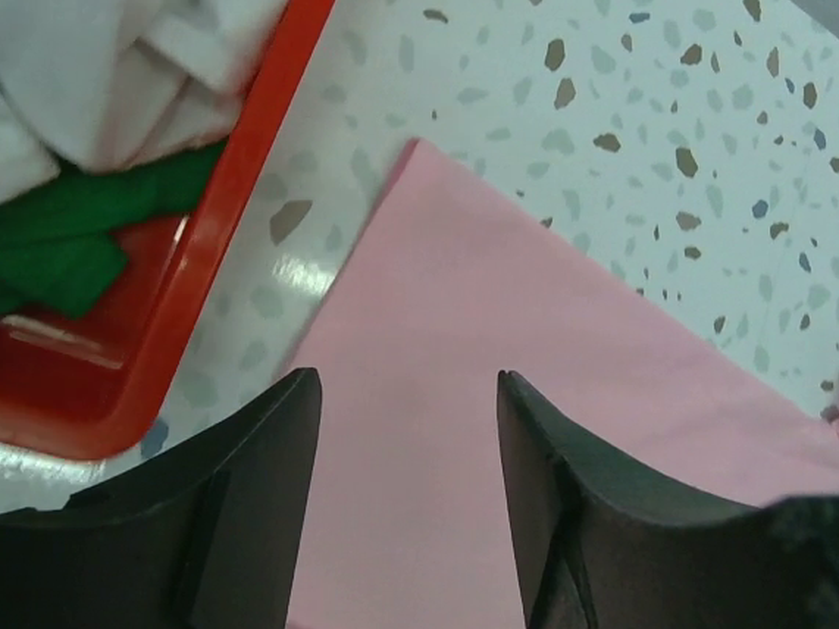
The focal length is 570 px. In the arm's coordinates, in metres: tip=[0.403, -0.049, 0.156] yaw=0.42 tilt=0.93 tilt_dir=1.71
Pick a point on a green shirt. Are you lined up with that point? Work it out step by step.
Green shirt: pixel (46, 246)
Where the gripper would land if lowered vertically: (316, 345)
Error right in the image ~ -0.108 m
Error up in the image ~ 0.041 m
Image right, in the arm's axes = (cos(yaw), sin(yaw)) = (cos(0.42), sin(0.42)) = (0.913, 0.408)
Image up, in the arm's axes = (-sin(yaw), cos(yaw)) = (-0.408, 0.913)
Move = error right * image right + error up * image up = -0.108 * (0.913, 0.408) + 0.041 * (-0.408, 0.913) = (-0.115, -0.007) m
Target = tip + move = (0.403, -0.049) + (-0.115, -0.007) = (0.288, -0.056) m
Distance to move = sqrt((-0.115)**2 + (-0.007)**2) = 0.115 m
Lined up (within 0.02 m)? 0.115 >= 0.02, so no
